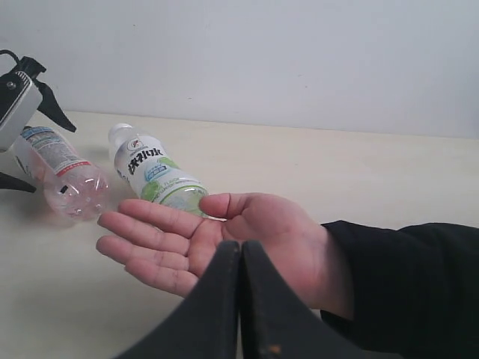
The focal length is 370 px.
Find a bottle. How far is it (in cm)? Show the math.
Position in the image: (138, 156)
Edges: (136, 193), (170, 158)
Size in pixels = √((170 - 136)² + (193 - 158)²) = 49 px
True size ≈ 5.5 cm
Depth = focal length · true size / size in pixels = 370 · 5.5 / 49 = 41.5 cm
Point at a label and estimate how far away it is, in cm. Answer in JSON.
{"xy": [49, 145], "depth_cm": 42.4}
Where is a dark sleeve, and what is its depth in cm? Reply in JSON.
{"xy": [415, 273], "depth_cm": 21.8}
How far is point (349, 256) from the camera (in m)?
0.227
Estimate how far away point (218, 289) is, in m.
0.085
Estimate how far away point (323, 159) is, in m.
0.582
